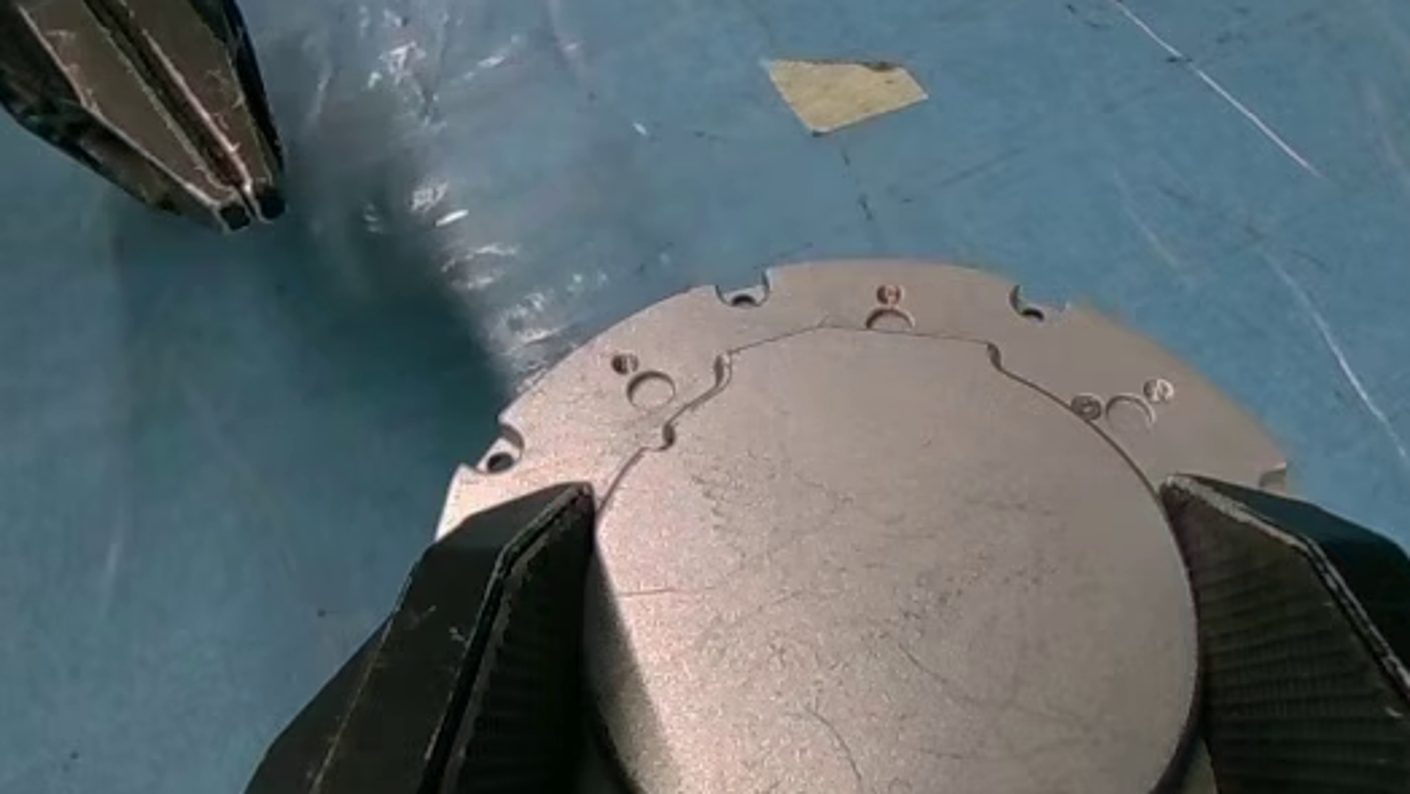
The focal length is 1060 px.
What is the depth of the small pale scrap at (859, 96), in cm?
21.2
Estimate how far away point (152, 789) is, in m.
0.15
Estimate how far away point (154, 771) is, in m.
0.15
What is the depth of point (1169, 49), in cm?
20.2
